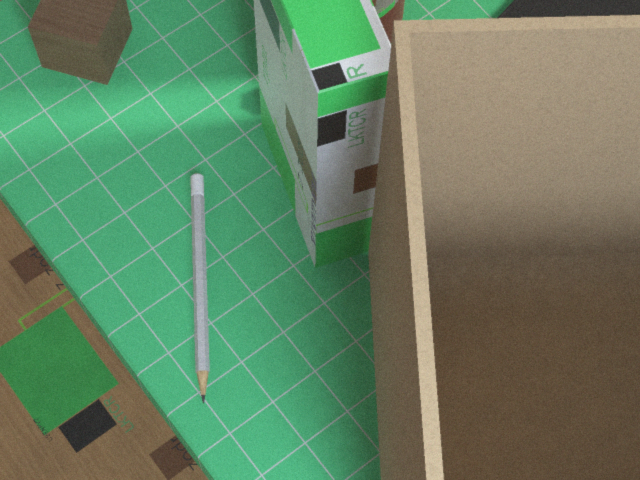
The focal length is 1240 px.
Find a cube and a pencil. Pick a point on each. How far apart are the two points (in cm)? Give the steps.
Cube: at (81, 36), depth ~ 69.4 cm
Pencil: at (200, 282), depth ~ 66.9 cm
Gap in the image plane ~ 15.3 cm
Depth gap = 69.4 - 66.9 = 2.5 cm
Distance = sqrt(gap in the image plane**2 + depth gap**2) = sqrt(15.3**2 + 2.5**2) = 15.5 cm
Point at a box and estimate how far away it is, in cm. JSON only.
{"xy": [324, 114], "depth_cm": 53.4}
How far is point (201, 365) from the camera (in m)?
0.649
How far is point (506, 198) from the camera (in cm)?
61.8
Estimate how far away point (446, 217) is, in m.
0.635
